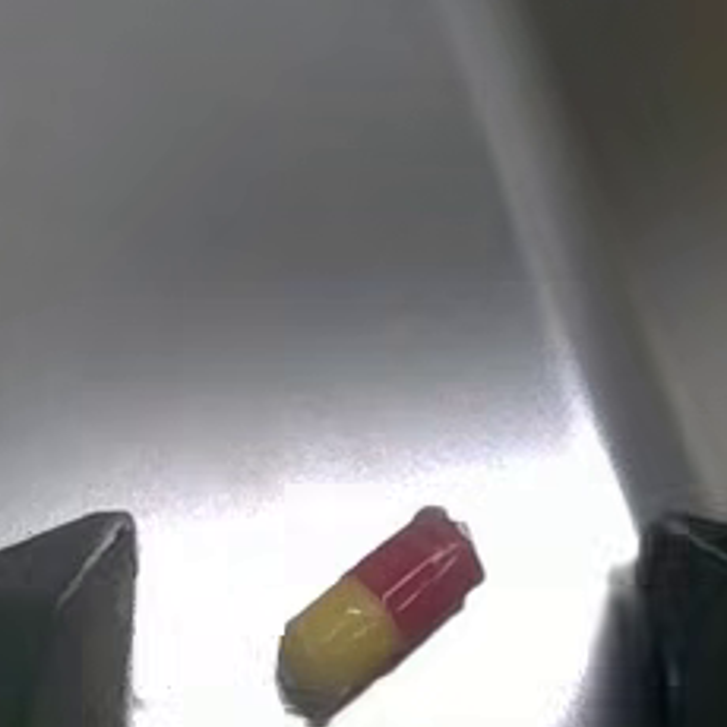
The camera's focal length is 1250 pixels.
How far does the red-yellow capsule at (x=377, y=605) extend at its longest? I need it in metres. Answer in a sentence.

Based on the photo, the length of the red-yellow capsule at (x=377, y=605) is estimated at 0.020 metres.

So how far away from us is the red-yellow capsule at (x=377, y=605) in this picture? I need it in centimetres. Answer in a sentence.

The camera is separated from the red-yellow capsule at (x=377, y=605) by 9.9 centimetres.

